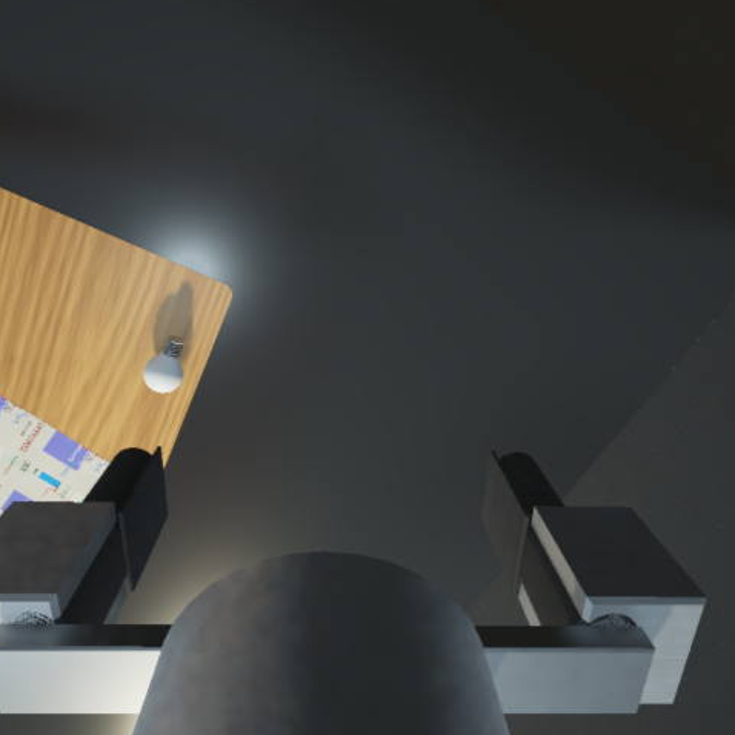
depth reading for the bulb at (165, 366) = 42.9 cm
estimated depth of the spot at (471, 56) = 38.9 cm
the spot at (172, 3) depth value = 36.5 cm
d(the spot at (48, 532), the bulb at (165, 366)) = 32.9 cm
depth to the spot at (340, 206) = 42.0 cm
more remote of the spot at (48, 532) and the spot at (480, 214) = The spot at (480, 214)
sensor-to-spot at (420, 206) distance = 42.4 cm
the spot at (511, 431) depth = 50.0 cm
